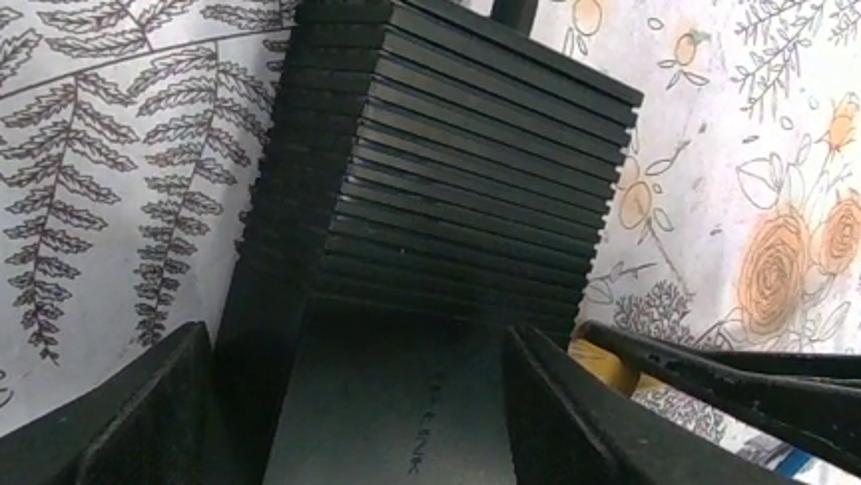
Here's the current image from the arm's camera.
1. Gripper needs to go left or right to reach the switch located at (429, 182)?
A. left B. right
B. right
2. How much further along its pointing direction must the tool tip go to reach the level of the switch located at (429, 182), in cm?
1.5 cm.
